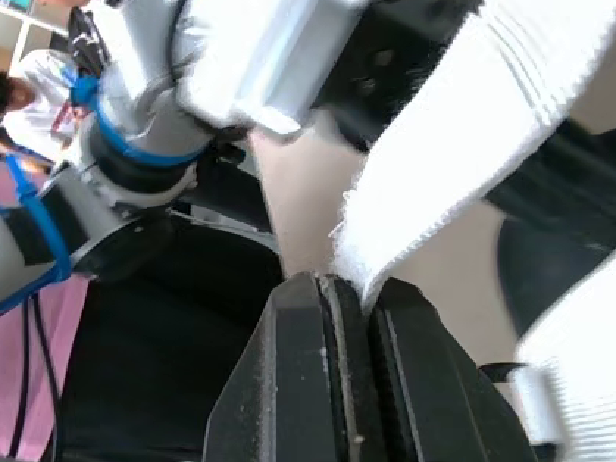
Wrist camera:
camera range to the white strap at pixel 524,68:
6.3 centimetres
the point at 50,240 range from camera:
30.9 centimetres
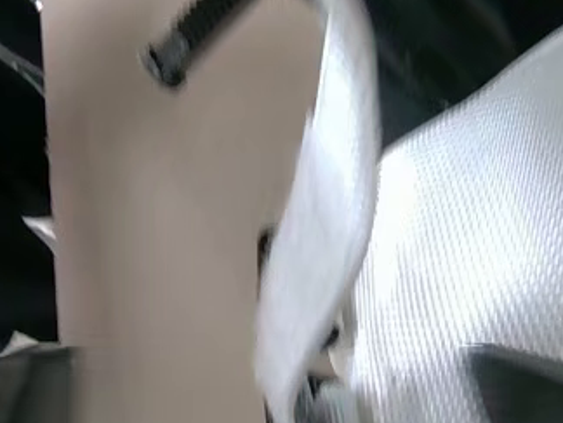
camera range to the point at 449,112:
15.1 centimetres
the point at 492,362 range from camera:
9.8 centimetres
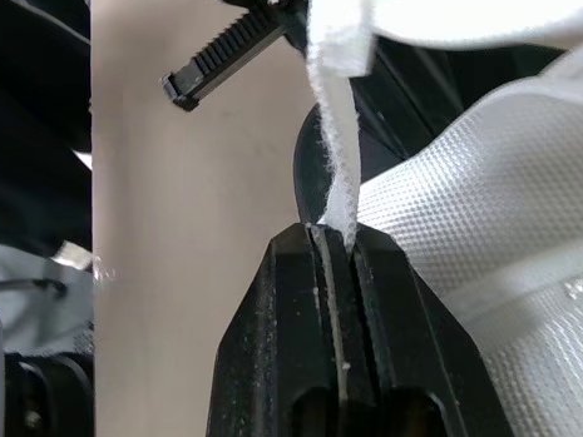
camera range to the point at 151,35:
25.5 centimetres
the point at 306,232 range from camera:
8.0 centimetres
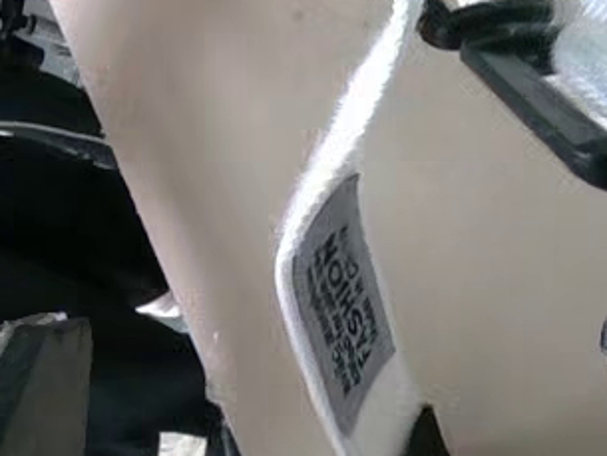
camera range to the loose strap at pixel 345,279:
11.9 centimetres
the point at 452,168 range from camera:
14.0 centimetres
